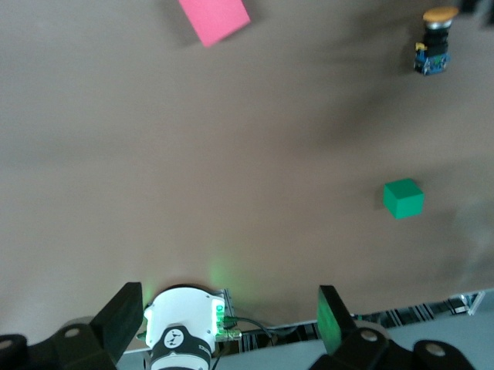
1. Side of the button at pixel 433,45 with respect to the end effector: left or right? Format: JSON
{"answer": "right"}
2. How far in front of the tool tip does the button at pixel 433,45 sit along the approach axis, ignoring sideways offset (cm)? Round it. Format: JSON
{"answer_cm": 26}
